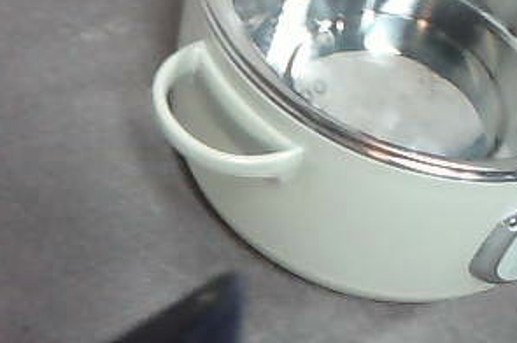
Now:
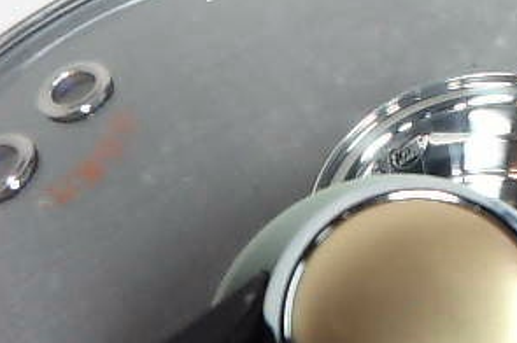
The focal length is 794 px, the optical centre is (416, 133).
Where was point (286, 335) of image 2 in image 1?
moved
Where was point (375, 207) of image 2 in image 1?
moved
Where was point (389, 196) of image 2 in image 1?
moved
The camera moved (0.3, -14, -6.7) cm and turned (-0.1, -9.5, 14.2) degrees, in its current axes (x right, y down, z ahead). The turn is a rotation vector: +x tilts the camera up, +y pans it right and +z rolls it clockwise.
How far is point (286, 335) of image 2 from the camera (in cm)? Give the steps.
Same point in image 1: it moved, so can't triangulate
Depth ≈ 10.9 cm
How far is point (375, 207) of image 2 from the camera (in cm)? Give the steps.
Same point in image 1: it moved, so can't triangulate
Depth ≈ 11.5 cm
